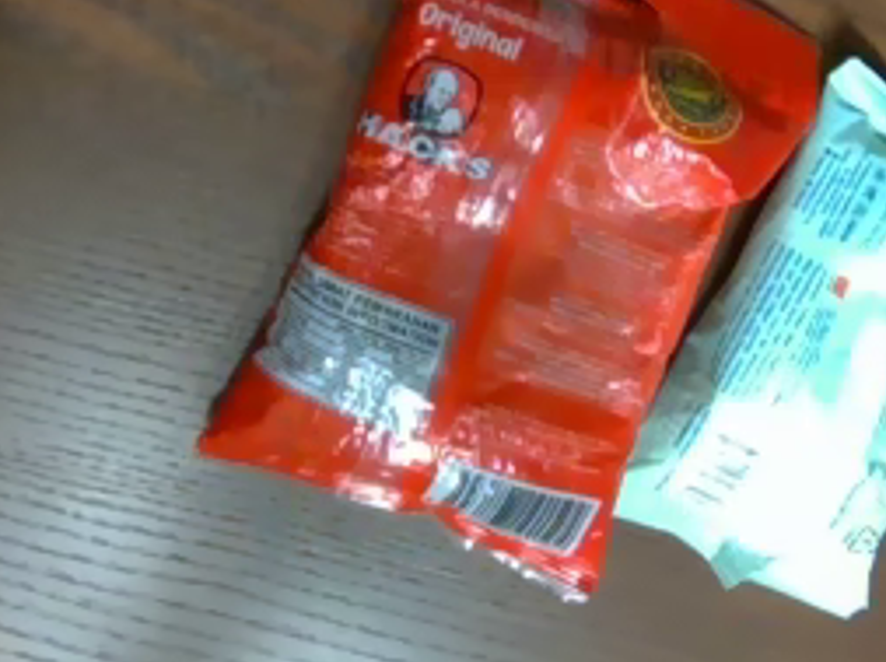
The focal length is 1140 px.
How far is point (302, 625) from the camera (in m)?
0.319
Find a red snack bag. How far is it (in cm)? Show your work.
Pixel: (509, 201)
Opposite edges: (348, 139), (707, 279)
Size in pixels = sqrt((707 - 348)**2 + (279 - 139)**2) = 385 px
Actual size ~ 9.1 cm
Depth = focal length * actual size / size in pixels = 1140 * 9.1 / 385 = 26.9 cm
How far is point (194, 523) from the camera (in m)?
0.310
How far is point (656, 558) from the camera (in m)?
0.323
